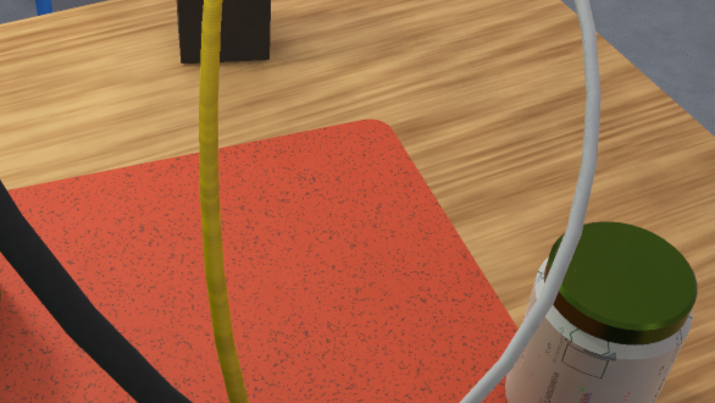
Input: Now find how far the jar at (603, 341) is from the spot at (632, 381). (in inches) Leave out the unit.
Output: 1.2
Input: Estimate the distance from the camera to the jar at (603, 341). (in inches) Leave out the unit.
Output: 20.2
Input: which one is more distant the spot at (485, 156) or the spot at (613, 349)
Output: spot at (485, 156)
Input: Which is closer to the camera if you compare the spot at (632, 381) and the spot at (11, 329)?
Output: spot at (632, 381)
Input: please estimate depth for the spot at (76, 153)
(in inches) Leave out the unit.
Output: 28.4
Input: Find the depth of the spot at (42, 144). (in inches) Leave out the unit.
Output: 28.5
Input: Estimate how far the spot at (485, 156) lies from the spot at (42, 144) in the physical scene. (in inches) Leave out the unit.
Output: 12.1
